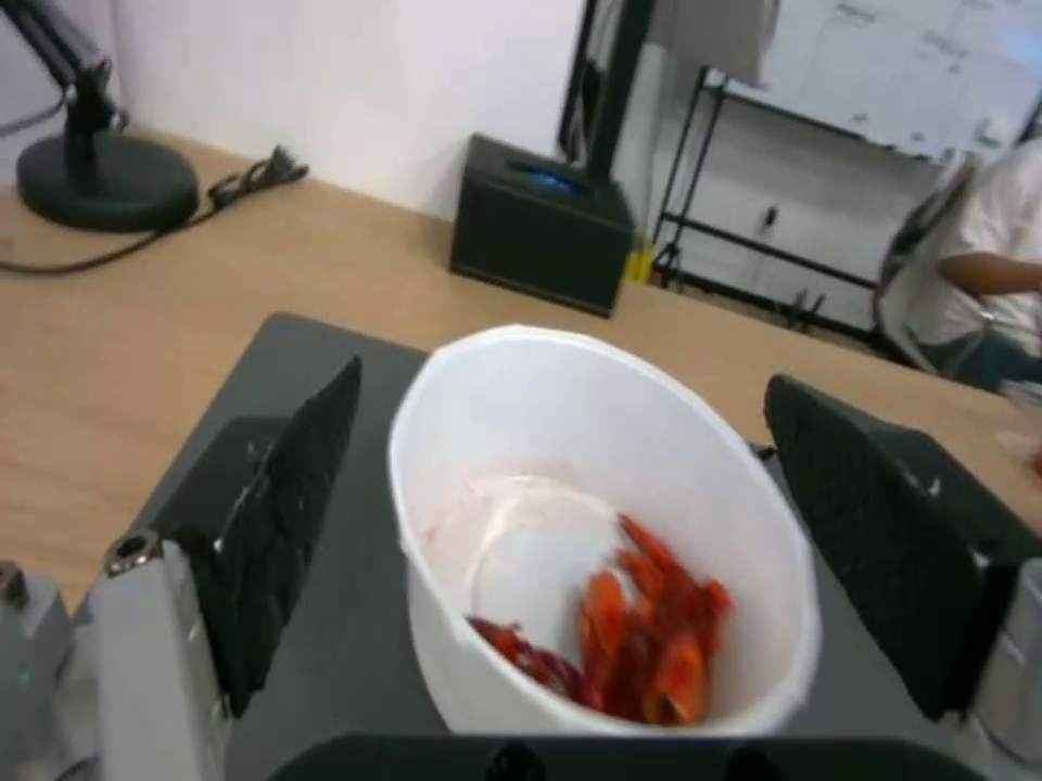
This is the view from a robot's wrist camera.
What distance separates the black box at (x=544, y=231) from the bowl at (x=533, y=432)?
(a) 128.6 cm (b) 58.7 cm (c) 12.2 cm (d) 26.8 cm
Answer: d
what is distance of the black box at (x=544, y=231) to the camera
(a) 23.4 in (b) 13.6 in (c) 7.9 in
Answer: a
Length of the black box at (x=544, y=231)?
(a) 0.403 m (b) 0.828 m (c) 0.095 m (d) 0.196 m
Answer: d
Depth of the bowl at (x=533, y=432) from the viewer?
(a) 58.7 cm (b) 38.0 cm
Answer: b
